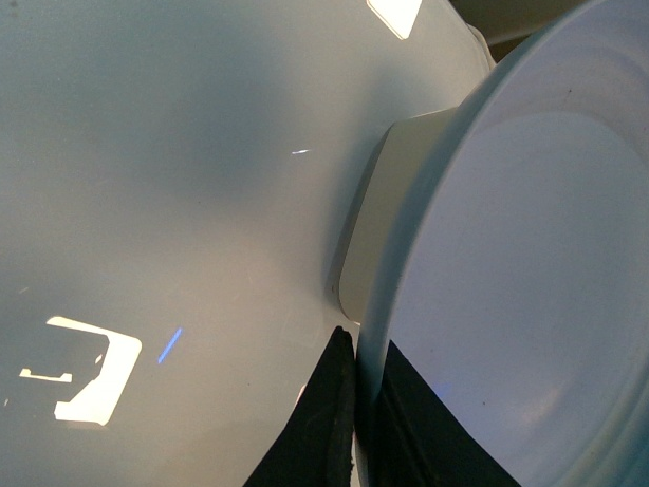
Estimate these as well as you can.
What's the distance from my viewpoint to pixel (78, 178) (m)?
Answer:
About 0.321 metres.
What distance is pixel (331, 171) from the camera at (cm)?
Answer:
I'd say 46.9 centimetres.
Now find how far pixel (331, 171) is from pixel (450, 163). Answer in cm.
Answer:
39.1 centimetres or so.
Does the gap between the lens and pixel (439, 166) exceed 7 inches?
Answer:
no
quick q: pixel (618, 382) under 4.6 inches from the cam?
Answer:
no
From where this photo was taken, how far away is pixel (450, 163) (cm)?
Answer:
Its depth is about 8.4 centimetres.
